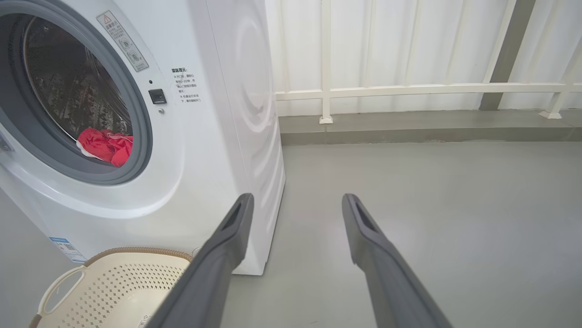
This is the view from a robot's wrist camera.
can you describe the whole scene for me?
a white front-loader with its door open sits on the left, with something red inside the drum and a cream plastic basket below it. the rest of the floor is bare and grey, running back to a low ledge with a white railing. two dark gripper fingers reach in from the bottom of the view.

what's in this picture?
a front-loading washing machine stands open on a grey floor with a laundry basket in front of it and a railing behind.

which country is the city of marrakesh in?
morocco

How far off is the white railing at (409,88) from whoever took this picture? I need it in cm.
113.6 cm

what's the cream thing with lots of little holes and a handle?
it's a plastic laundry basket.

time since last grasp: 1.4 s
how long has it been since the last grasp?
it's been 1.4 s since the last grasp.

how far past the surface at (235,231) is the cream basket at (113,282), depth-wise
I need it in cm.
46.3 cm

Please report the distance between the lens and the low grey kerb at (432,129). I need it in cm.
108.7 cm

